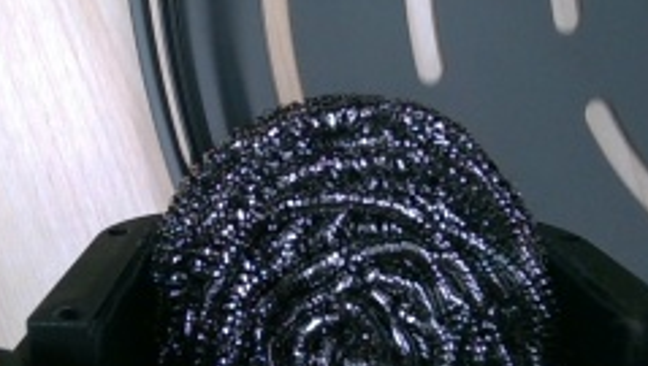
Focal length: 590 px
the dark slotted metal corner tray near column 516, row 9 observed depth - 17 cm.
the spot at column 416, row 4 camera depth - 17 cm.
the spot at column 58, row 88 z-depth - 17 cm.
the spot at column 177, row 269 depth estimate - 8 cm.
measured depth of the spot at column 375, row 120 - 8 cm.
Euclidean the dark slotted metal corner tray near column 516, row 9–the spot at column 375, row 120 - 11 cm.
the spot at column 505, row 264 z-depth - 8 cm.
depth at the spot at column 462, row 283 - 7 cm.
